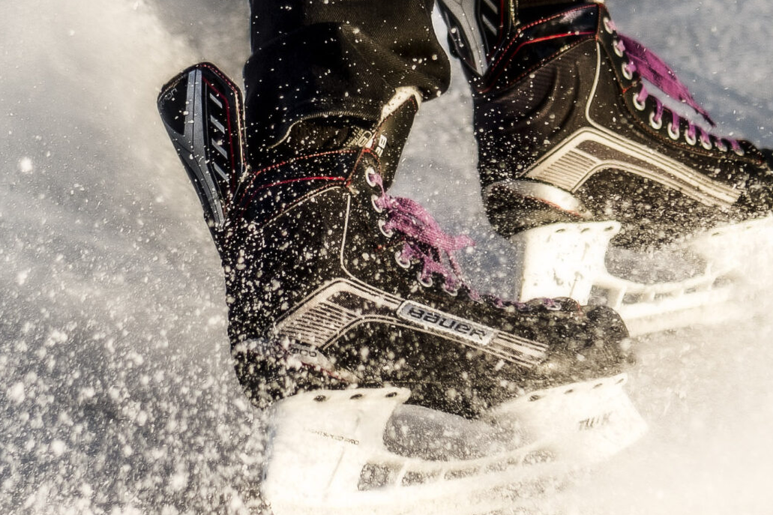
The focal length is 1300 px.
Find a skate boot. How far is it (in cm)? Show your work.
Location: (385, 333)
Opposite edges: (162, 96), (537, 491)
Size in pixels = √((537 − 162)² + (491 − 96)²) = 545 px
Physical size ≈ 34.5 cm
Depth = focal length × physical size ÷ size in pixels = 1300 × 34.5 ÷ 545 = 82.3 cm
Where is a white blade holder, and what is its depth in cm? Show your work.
Location: (424, 491)
Opposite edges: (263, 480), (643, 429)
Size in pixels = √((643 − 263)² + (480 − 429)²) = 383 px
Physical size ≈ 24.9 cm
Depth = focal length × physical size ÷ size in pixels = 1300 × 24.9 ÷ 383 = 84.5 cm
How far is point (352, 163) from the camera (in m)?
0.796
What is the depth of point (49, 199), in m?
1.105
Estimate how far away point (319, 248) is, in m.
0.779
